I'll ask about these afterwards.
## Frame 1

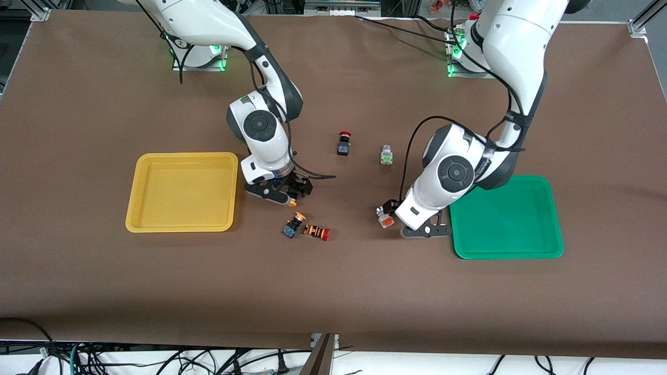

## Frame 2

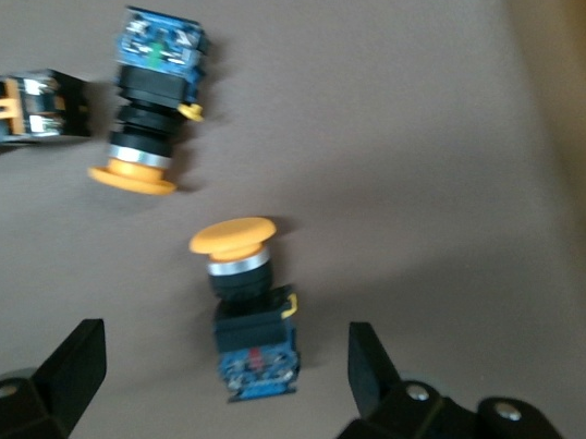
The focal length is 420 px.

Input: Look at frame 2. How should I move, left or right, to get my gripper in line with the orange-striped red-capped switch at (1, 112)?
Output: left
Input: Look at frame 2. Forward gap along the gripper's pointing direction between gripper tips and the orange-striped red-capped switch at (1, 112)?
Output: roughly 28 millimetres
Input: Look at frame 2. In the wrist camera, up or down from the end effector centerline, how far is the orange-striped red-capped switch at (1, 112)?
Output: 86 millimetres up
